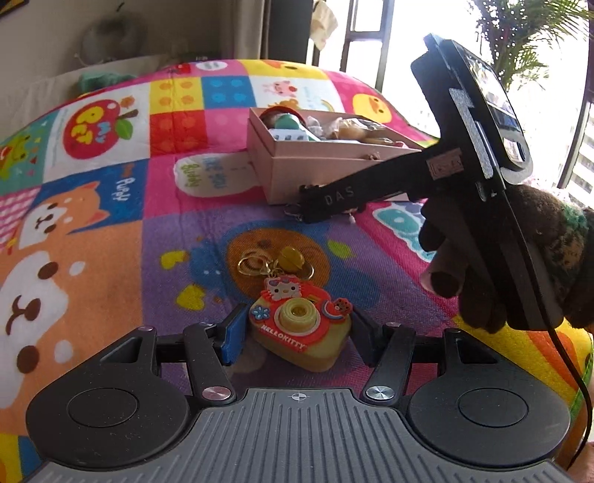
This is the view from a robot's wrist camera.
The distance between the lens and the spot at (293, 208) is 27.9cm.
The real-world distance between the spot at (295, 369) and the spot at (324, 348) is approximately 3.1cm.
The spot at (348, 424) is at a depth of 5.0cm.
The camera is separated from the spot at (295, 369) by 14.1cm.
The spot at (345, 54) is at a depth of 269.8cm.
